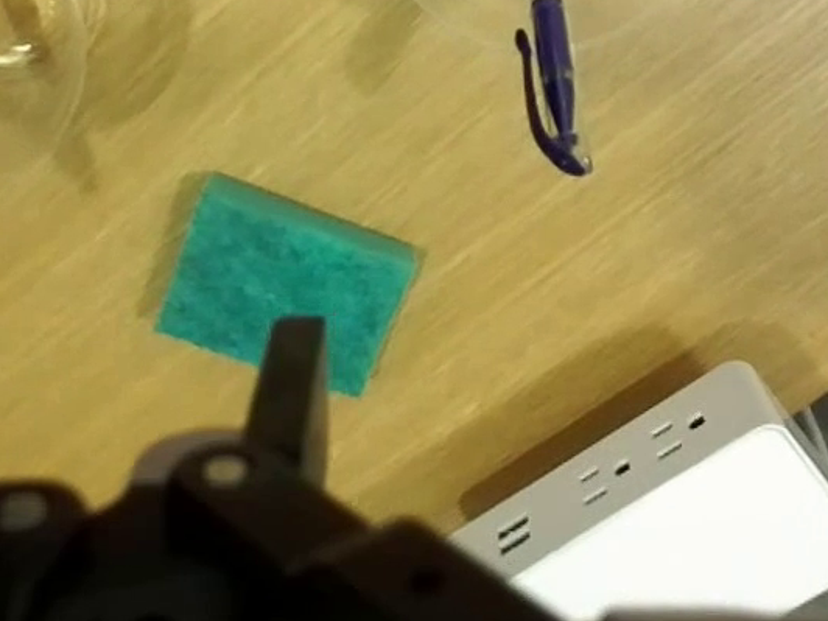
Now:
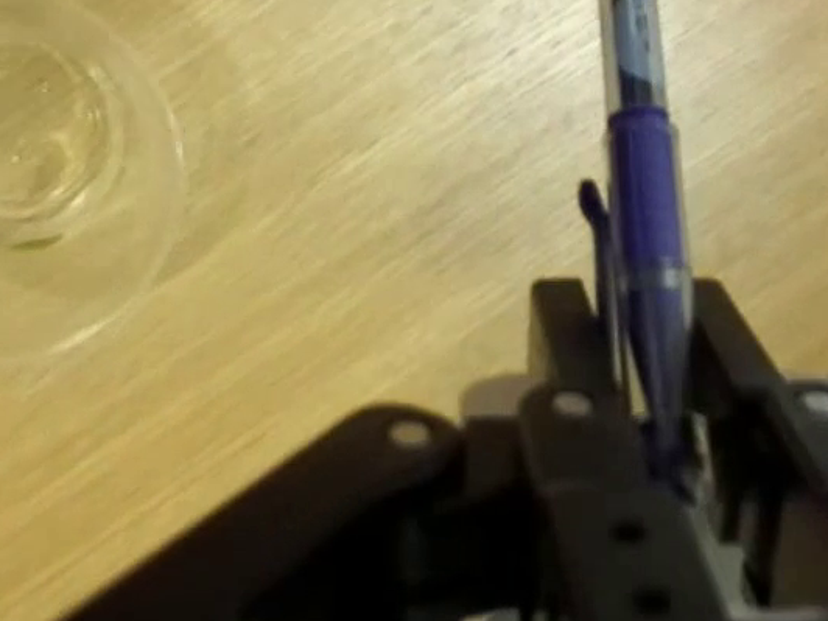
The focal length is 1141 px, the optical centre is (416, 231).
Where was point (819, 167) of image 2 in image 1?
out of view
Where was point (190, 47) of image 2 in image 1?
out of view
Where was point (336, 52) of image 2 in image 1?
out of view
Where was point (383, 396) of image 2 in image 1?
out of view
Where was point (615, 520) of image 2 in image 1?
on the gripper
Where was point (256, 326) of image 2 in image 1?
[722, 35]
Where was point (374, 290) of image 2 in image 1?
out of view
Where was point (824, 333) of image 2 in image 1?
out of view
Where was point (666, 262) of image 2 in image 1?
moved
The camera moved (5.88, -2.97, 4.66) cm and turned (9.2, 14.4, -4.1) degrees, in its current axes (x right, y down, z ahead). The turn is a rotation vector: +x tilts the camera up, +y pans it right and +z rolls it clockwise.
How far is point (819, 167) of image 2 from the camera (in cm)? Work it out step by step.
Match in image 1: out of view, so can't triangulate
Depth by eye ≈ 41.1 cm
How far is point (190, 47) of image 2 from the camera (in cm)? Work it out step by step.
Match in image 1: out of view, so can't triangulate
Depth by eye ≈ 35.0 cm
